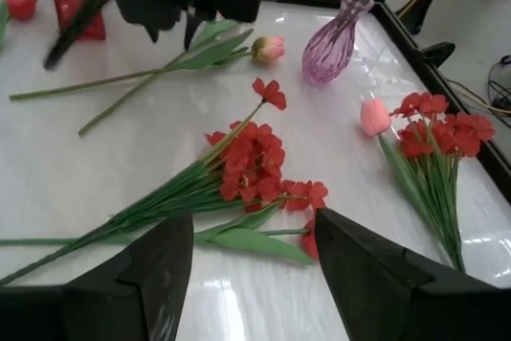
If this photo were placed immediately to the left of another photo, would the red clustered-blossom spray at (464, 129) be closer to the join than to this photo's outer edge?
yes
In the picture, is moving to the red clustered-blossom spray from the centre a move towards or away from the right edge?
towards
